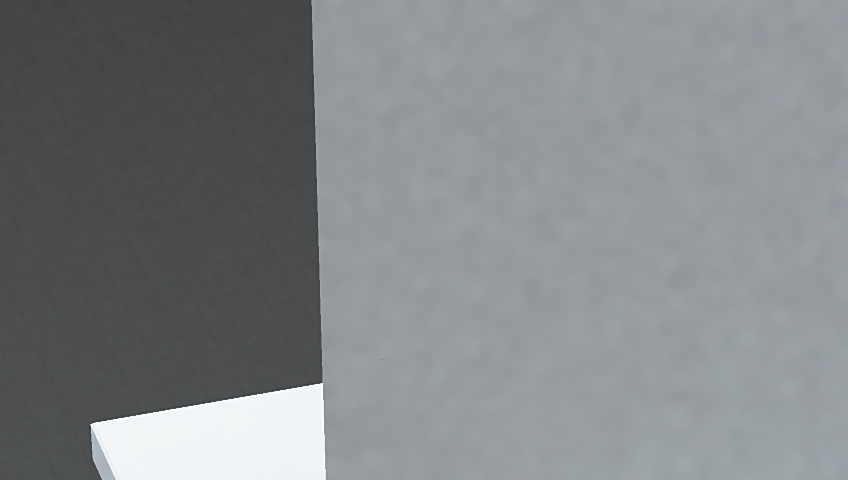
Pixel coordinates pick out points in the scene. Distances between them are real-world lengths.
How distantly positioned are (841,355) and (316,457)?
574mm

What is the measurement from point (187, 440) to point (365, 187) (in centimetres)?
53.8

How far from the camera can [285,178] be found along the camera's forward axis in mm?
4460

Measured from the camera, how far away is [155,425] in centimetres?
238.8

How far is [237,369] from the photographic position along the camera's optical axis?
407.7cm

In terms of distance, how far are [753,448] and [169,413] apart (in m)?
0.61

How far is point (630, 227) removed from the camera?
1.85 metres

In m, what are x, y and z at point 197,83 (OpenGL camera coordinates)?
(-0.280, 0.194, -4.682)

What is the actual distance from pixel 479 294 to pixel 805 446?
7.05 inches

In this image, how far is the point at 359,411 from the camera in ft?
6.35

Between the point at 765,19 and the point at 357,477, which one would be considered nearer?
the point at 765,19

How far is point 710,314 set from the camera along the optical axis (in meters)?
1.86

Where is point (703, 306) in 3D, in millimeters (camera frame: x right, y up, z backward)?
(137, -33, -1858)

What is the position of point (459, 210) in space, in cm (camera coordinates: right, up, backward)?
(1.8, 1.5, -186.4)

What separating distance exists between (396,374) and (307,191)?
2519 mm

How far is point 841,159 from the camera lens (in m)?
1.80

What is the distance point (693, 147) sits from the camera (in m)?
1.82

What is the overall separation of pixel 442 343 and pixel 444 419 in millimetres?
45

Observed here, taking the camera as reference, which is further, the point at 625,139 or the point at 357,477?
the point at 357,477

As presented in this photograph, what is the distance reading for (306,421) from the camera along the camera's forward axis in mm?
2390
